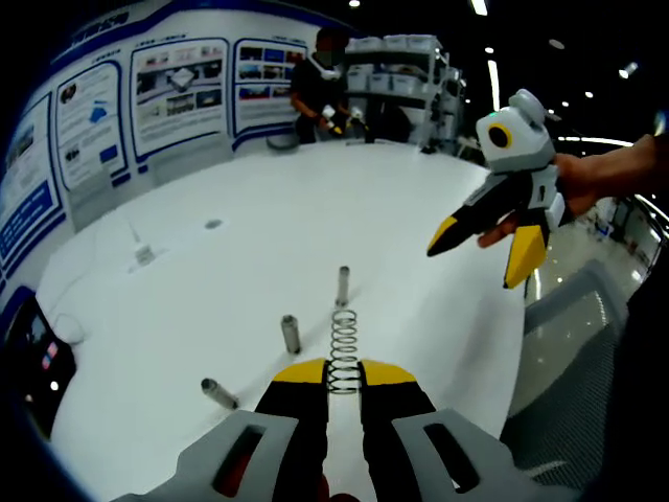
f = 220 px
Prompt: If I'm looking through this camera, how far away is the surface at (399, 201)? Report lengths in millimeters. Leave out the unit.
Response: 559

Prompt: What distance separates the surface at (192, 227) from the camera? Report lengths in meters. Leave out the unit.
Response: 0.415

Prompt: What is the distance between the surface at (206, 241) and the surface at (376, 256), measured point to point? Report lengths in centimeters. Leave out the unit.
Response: 32.1

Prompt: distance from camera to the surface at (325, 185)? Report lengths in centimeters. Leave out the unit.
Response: 61.8

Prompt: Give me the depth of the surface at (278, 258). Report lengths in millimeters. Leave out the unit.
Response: 346

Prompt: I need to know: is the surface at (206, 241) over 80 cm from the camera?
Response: nope

